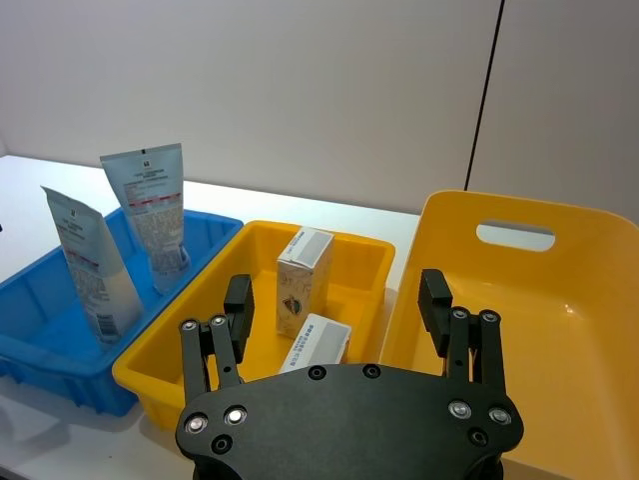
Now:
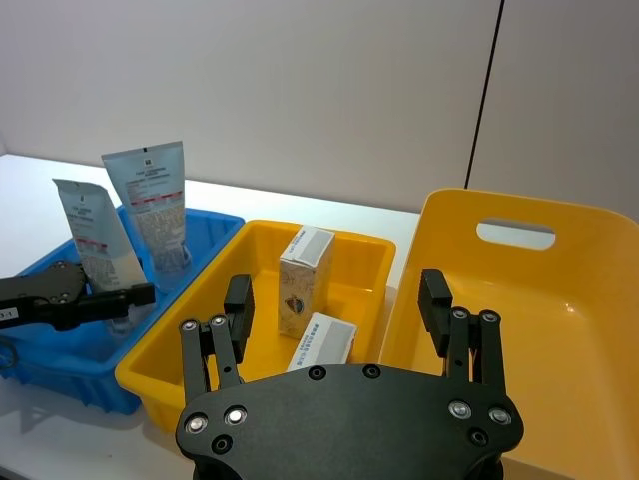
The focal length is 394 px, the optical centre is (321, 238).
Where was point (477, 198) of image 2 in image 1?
[477, 200]
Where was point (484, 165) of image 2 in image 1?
[484, 166]
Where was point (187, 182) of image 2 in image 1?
[186, 183]
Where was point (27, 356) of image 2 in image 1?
[25, 357]
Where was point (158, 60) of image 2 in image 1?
[157, 61]
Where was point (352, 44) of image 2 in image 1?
[352, 45]
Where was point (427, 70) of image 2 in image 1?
[427, 71]
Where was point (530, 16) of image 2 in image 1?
[530, 17]
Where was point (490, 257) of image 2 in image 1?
[490, 258]
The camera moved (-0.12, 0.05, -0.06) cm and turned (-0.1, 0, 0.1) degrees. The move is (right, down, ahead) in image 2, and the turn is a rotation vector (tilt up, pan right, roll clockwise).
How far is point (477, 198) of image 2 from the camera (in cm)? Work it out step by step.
Same point in image 1: (477, 200)
Lens distortion: small
Corrected for the turn = (477, 200) rotated by (0.1, 0, -0.1) degrees = (477, 199)
Disparity in y = 199 − 198 = 1 px, too small to triangulate
Estimated depth ≈ 40.0 cm
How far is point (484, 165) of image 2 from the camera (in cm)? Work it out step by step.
Same point in image 1: (484, 166)
Lens distortion: small
Corrected for the turn = (484, 166) rotated by (0.1, 0, -0.1) degrees = (484, 165)
Disparity in x = 484 − 484 = 0 px, too small to triangulate
Estimated depth ≈ 51.5 cm
